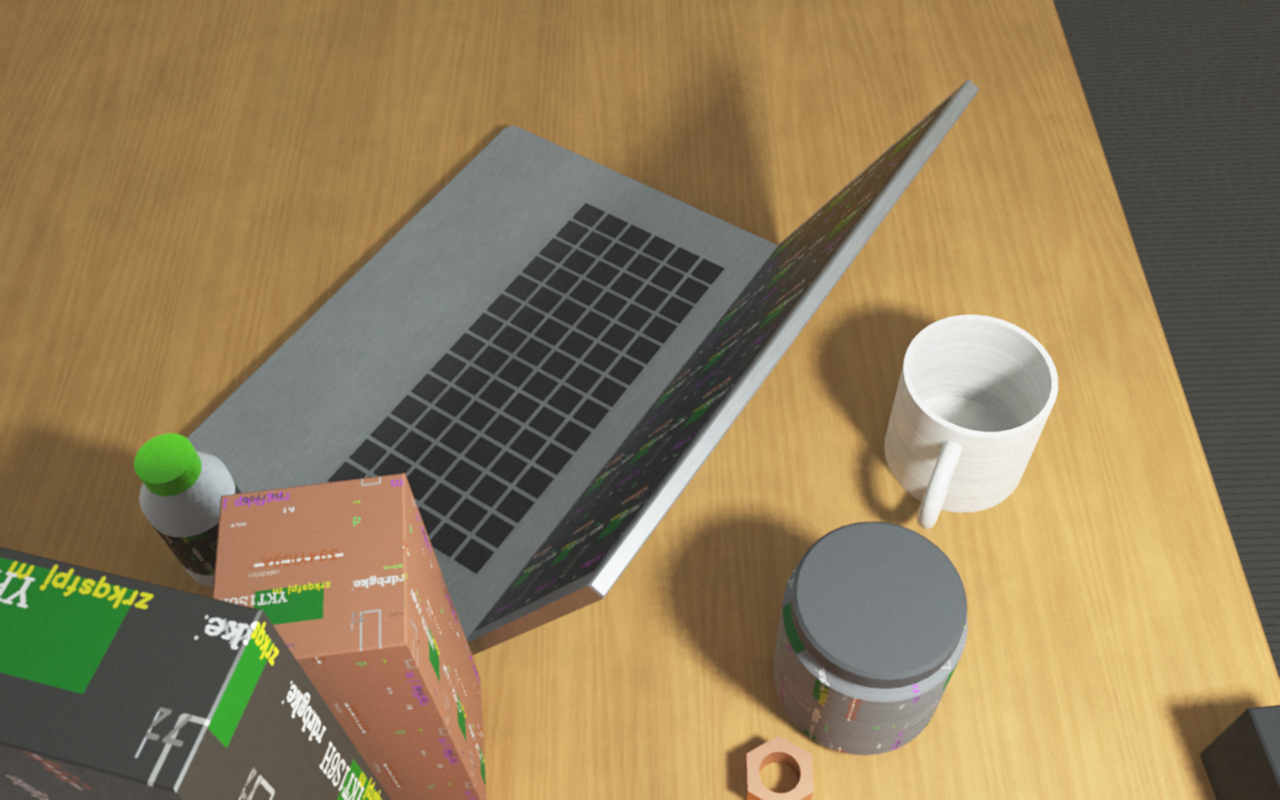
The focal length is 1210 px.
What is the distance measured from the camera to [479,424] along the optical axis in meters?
0.726

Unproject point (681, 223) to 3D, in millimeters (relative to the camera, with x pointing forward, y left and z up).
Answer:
(815, -28, 119)

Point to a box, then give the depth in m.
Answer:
[364,624], 0.437 m

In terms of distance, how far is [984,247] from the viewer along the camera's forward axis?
0.810 meters

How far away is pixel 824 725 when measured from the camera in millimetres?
594

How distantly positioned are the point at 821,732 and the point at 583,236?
1.210ft

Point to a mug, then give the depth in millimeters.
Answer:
(972, 395), 731 millimeters

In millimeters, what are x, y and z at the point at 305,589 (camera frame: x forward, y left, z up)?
(445, 123, -70)

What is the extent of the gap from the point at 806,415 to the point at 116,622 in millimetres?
464

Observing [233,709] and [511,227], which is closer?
[233,709]

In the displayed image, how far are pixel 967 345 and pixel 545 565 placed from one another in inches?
10.97

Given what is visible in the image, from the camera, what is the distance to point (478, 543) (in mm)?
680

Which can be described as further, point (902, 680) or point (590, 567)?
point (902, 680)

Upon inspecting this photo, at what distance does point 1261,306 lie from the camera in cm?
193.3

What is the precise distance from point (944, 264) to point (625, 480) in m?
0.330

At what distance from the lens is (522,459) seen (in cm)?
71.2

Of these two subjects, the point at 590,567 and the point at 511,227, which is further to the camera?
the point at 511,227

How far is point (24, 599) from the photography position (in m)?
0.359

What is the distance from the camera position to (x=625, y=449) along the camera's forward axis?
672 mm
